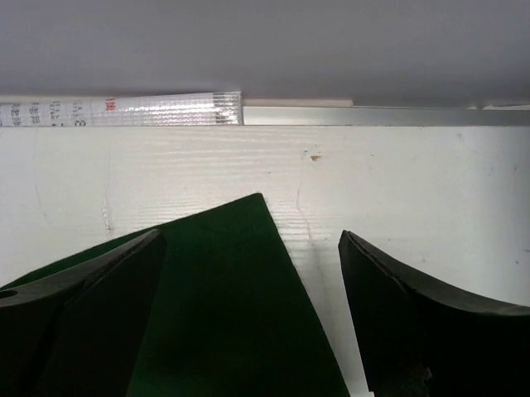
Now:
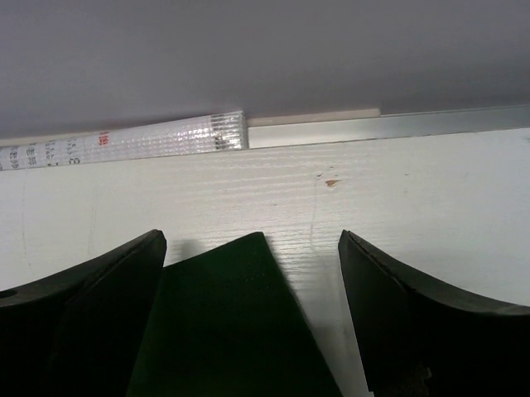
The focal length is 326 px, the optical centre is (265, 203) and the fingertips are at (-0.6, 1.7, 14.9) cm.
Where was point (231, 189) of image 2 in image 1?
[233, 158]
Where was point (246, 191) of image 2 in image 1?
[245, 160]
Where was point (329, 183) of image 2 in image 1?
[313, 158]
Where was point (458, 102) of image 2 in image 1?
[411, 101]
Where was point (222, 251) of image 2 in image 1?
[225, 208]
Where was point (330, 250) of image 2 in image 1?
[312, 211]
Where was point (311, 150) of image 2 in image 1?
[300, 130]
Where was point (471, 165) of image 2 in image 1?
[419, 152]
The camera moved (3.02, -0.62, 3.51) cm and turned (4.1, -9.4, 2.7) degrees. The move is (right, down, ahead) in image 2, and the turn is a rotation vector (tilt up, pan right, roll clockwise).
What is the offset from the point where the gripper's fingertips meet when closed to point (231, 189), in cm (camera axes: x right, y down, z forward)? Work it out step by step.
Same point in image 1: (233, 158)
Lens distortion: small
With the camera's turn undone = (233, 158) rotated by (-4.1, 9.4, -2.7) degrees = (285, 182)
Disparity in x = 285 - 231 = 54 px
Pixels from centre = 285 - 265 = 20 px
Depth = (focal length * move right - pixels from centre * move ahead) / disparity = (326 * 3.02 - 20 * 3.51) / 54 = (984.52 - 70.2) / 54 = 914.32 / 54 = 16.9 cm
Right of the camera = (x - centre x) * depth / focal length = (231 - 265) * 16.9 / 326 = -1.8 cm
Down from the camera = (y - centre y) * depth / focal length = (189 - 203) * 16.9 / 326 = -0.7 cm
From the fingertips = (right, down, depth) - fingertips = (-1.8, -0.7, 16.9) - (-0.6, 1.7, 14.9) = (-1.2, -2.4, 2.0) cm
Between the fingers? no
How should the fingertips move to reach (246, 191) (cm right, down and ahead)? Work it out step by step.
Same point in image 1: (245, 160)
Lens distortion: small
With the camera's turn undone = (245, 160) rotated by (-4.1, 9.4, -2.7) degrees = (297, 183)
Disparity in x = 297 - 246 = 51 px
Pixels from centre = 297 - 265 = 32 px
Depth = (focal length * move right - pixels from centre * move ahead) / disparity = (326 * 3.02 - 32 * 3.51) / 51 = (984.52 - 112.32) / 51 = 872.2 / 51 = 17.1 cm
Right of the camera = (x - centre x) * depth / focal length = (246 - 265) * 17.1 / 326 = -1.0 cm
Down from the camera = (y - centre y) * depth / focal length = (191 - 203) * 17.1 / 326 = -0.6 cm
From the fingertips = (right, down, depth) - fingertips = (-1.0, -0.6, 17.1) - (-0.6, 1.7, 14.9) = (-0.4, -2.3, 2.2) cm
Between the fingers? no
